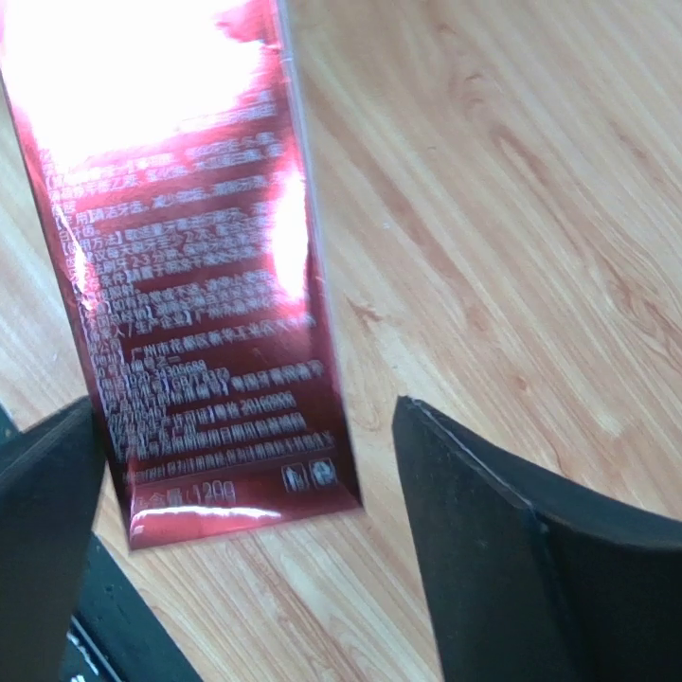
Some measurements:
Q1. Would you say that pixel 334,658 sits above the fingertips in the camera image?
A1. no

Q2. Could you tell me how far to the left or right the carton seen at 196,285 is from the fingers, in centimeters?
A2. left by 1.2

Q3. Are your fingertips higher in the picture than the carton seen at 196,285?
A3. no

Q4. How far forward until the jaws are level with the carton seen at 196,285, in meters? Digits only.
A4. 0.014

